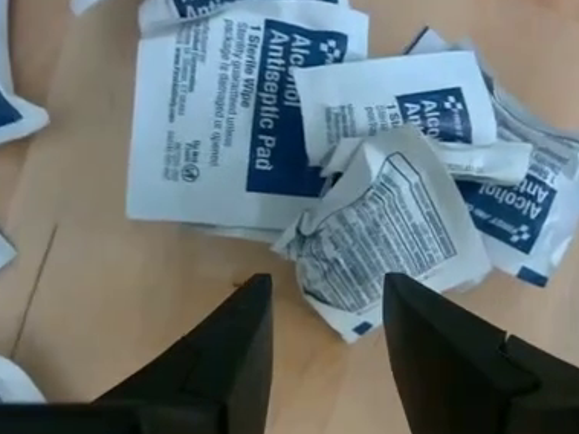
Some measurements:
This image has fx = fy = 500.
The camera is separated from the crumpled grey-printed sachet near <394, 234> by 110 mm.
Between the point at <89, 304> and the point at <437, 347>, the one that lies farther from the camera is the point at <89, 304>.
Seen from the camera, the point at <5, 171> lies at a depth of 117 mm.
